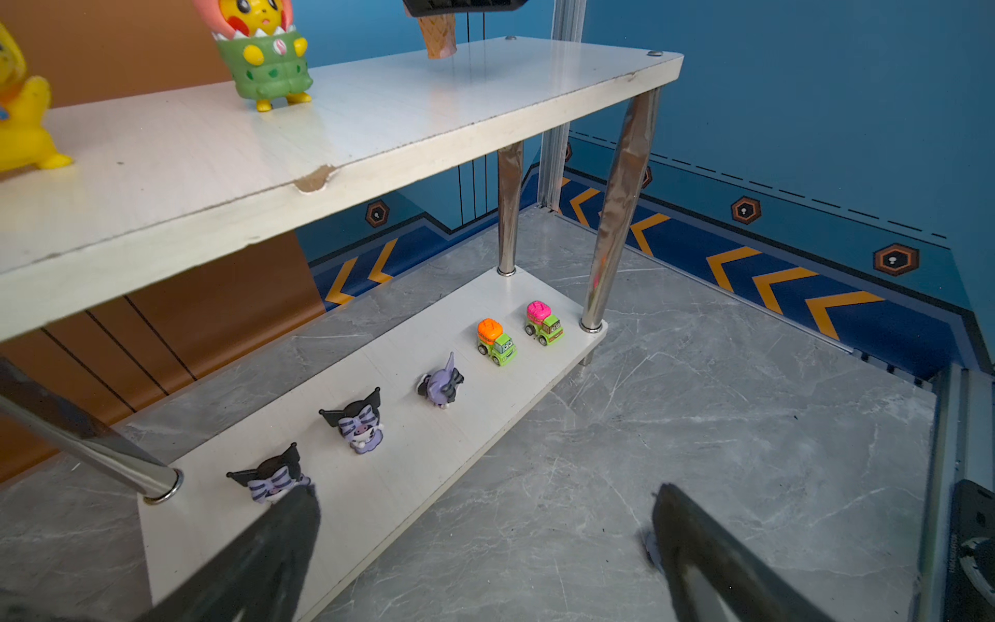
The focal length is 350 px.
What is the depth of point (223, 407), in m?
0.462
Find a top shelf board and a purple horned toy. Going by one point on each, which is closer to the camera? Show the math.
Top shelf board: at (188, 175), depth ~ 12.6 cm
Purple horned toy: at (357, 420), depth ~ 31.3 cm
Comparison: 12.6 < 31.3
Closer to the camera: top shelf board
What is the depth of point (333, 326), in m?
0.568
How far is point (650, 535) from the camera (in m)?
0.346
